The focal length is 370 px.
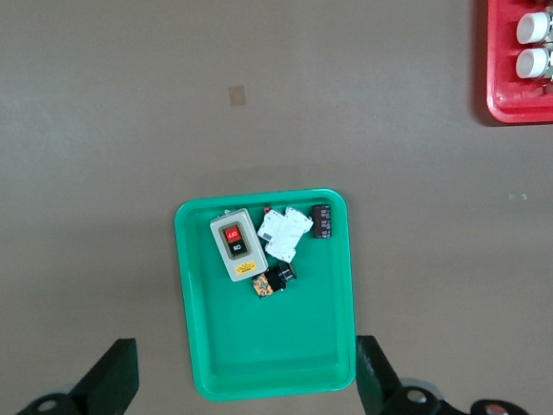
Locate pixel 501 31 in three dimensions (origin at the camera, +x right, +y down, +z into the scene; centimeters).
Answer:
(34.7, -27.2, 56.6)

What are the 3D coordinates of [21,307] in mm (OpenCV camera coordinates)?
(-422, 166, 602)

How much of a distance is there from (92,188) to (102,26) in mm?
247

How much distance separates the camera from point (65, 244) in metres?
0.590

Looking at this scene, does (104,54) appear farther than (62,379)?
No

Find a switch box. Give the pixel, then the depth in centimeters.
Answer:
[235,243], 54.5 centimeters

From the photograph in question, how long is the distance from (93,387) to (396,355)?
607mm

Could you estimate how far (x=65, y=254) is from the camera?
23.32 inches

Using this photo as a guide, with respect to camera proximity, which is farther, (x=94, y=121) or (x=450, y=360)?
(x=450, y=360)

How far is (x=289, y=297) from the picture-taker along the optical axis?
607mm

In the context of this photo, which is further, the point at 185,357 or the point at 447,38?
the point at 185,357

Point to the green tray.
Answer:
[203,334]

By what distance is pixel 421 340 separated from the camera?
0.626 m

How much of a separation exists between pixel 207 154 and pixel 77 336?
37.5 centimetres

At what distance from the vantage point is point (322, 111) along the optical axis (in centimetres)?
57.2

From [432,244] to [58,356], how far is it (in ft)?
2.133

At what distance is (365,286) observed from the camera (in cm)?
61.1

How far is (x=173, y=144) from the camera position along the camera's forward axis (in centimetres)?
57.3

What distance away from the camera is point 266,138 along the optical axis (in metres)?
0.575
